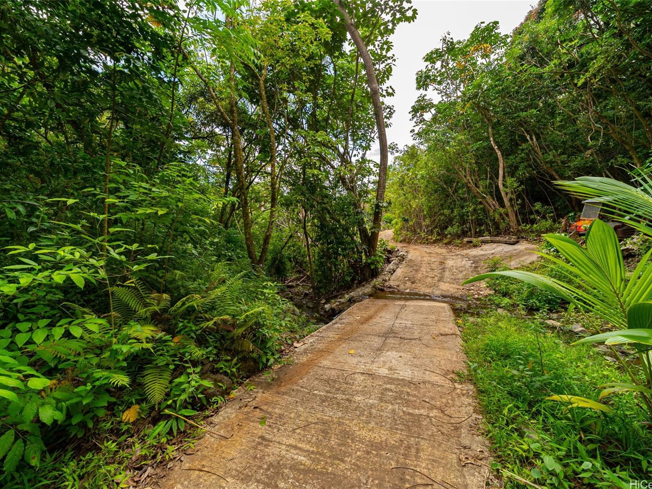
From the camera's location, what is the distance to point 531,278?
1244mm

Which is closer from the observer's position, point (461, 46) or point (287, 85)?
point (287, 85)

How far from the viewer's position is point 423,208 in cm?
1460

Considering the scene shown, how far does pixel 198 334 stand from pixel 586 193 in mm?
2920

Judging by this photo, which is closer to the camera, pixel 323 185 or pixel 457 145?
pixel 323 185

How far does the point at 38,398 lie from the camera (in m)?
1.20

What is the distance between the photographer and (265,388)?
198cm

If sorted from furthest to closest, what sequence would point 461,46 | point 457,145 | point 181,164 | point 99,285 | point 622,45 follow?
point 457,145 > point 461,46 > point 622,45 > point 181,164 > point 99,285

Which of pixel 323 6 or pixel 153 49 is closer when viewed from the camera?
pixel 153 49

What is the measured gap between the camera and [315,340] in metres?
2.91

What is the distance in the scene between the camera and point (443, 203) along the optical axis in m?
13.0

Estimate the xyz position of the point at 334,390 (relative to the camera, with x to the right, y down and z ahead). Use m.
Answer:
(0.07, 1.18, 1.90)

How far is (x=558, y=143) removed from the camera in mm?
7721

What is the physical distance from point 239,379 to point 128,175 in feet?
7.38

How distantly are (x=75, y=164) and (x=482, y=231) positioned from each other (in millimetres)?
13729

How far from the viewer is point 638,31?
14.6ft

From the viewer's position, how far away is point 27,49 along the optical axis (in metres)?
1.85

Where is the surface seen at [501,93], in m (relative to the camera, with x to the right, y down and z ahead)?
(5.81, -4.97, 7.57)

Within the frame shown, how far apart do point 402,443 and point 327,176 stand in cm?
467

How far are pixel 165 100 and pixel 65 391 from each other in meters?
3.39

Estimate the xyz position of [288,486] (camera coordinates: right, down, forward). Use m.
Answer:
(-0.18, 1.22, 1.18)

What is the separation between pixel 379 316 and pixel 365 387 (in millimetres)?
1939

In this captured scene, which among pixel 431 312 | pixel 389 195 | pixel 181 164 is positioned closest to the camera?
pixel 181 164
